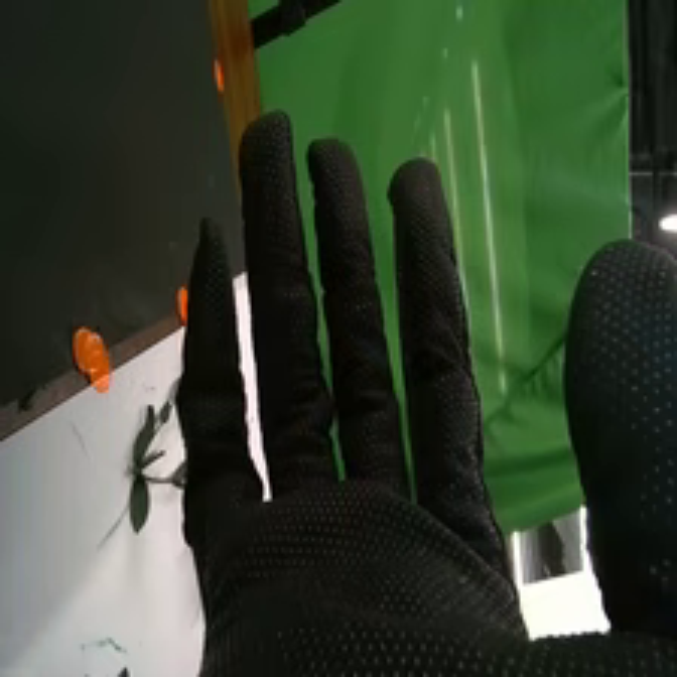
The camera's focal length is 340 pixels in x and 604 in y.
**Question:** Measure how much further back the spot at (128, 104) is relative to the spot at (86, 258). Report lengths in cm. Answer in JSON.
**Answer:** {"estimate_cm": 4.7}

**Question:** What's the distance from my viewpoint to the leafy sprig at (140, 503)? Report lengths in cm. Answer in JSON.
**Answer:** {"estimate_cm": 19.4}

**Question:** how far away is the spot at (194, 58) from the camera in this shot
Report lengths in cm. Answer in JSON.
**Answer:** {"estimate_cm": 31.5}

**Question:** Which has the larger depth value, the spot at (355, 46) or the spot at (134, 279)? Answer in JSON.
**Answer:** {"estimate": "spot at (355, 46)"}

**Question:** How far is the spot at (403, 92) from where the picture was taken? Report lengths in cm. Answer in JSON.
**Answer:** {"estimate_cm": 126.4}

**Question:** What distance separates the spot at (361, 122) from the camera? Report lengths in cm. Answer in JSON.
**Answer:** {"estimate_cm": 129.3}

